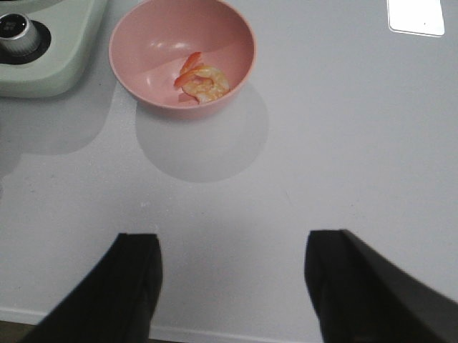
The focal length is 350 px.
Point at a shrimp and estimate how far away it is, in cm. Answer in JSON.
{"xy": [204, 82], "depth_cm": 35.4}
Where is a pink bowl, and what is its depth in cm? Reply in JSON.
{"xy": [153, 39], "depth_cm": 35.9}
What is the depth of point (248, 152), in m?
0.350
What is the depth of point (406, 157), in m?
0.354
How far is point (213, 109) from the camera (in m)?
0.316
